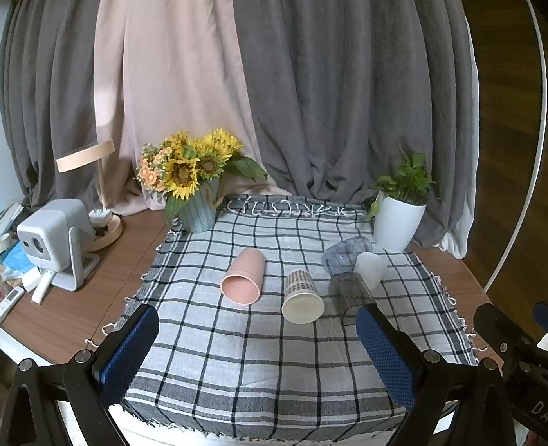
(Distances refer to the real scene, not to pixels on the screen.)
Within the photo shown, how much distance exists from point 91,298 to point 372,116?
0.894 m

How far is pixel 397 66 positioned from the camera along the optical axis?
49.7cm

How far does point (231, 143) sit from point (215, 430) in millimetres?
615

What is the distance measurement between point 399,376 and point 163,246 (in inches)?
24.69

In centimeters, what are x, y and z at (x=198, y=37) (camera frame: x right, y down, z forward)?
(-19.3, -51.3, 49.1)

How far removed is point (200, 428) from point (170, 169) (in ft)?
1.659

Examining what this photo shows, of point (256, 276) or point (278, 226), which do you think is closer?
point (256, 276)

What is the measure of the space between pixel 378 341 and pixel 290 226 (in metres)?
0.621

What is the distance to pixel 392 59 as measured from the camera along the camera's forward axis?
498 millimetres

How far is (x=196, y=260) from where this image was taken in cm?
54.9

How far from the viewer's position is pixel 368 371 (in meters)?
0.319

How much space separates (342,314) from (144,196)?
2.359ft

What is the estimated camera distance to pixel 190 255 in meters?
0.564

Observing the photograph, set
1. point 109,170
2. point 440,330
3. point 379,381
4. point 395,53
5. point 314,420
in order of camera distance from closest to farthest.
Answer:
point 314,420 → point 379,381 → point 440,330 → point 395,53 → point 109,170

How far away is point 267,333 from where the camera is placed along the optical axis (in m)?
0.389

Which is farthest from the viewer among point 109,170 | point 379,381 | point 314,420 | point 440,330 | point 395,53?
point 109,170

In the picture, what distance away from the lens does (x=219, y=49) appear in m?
0.517

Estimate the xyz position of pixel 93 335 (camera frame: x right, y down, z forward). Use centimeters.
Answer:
(-34.7, 21.5, 32.8)

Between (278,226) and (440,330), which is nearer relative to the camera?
(440,330)

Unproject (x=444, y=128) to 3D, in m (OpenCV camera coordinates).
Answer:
(0.466, -0.261, 0.494)

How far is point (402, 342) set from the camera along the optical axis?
0.074 meters

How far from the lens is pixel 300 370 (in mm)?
326

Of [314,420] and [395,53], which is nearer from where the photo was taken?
[314,420]
